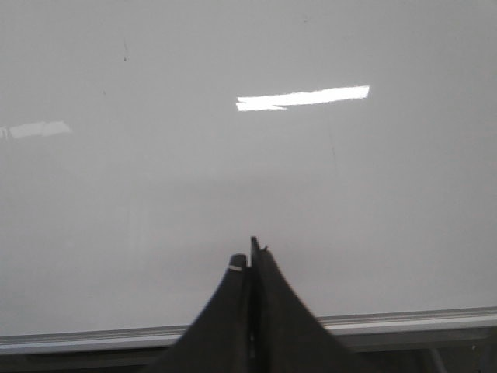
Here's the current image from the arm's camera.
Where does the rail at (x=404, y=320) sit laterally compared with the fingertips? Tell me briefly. That's 5.6 in to the right.
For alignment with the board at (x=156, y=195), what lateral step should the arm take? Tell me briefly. Roughly 3.4 in to the left for the board at (x=156, y=195).
